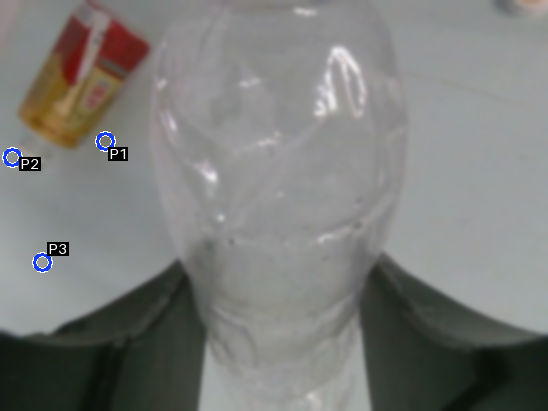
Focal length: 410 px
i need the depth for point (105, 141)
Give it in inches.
~17.5 inches
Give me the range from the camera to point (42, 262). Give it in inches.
~17.9 inches
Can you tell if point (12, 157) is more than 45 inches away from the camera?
no
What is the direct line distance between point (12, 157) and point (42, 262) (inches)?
~5.7 inches
